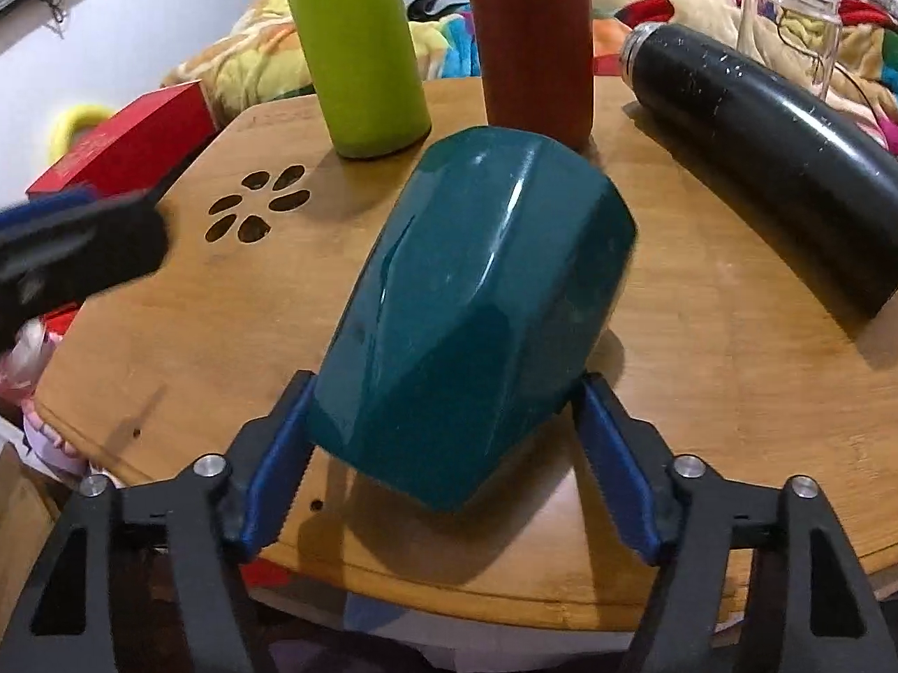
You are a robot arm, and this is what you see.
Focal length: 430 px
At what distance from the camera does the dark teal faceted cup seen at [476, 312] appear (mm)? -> That's 85 mm.
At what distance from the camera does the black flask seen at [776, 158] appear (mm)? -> That's 145 mm.
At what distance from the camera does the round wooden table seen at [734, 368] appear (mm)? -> That's 127 mm.
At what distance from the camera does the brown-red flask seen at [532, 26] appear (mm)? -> That's 168 mm.
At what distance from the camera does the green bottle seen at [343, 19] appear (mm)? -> That's 188 mm.
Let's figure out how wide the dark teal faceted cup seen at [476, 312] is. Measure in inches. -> The dark teal faceted cup seen at [476, 312]: about 2.4 in.
